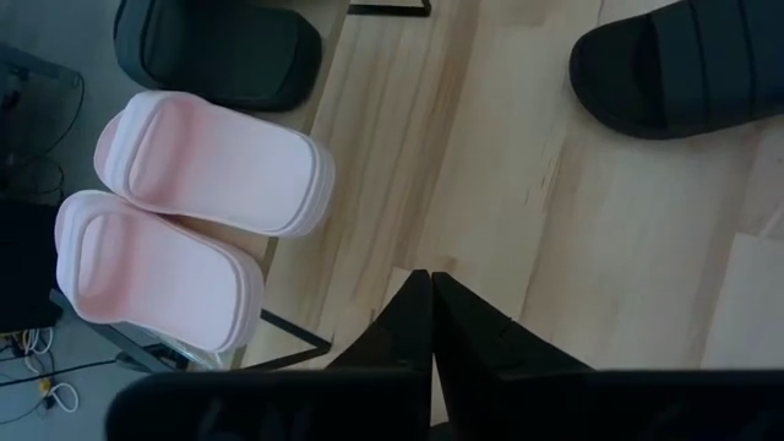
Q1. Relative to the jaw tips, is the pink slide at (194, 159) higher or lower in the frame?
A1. In the frame, the pink slide at (194, 159) appears higher than the jaw tips.

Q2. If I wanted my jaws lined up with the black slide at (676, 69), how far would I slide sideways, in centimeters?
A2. Relative to the jaws, the side-to-side position of the black slide at (676, 69) is 19.8 cm to the right.

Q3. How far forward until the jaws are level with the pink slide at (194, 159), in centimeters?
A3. Along the gripper's pointing direction, the pink slide at (194, 159) lies ahead of the fingertips by 20.9 cm.

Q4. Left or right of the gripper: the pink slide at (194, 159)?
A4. From the hand's current position, the pink slide at (194, 159) is to the left.

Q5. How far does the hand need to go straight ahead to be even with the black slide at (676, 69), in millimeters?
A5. Ignoring sideways offset, the black slide at (676, 69) is ahead of the fingertips along the tool axis by 217 mm.

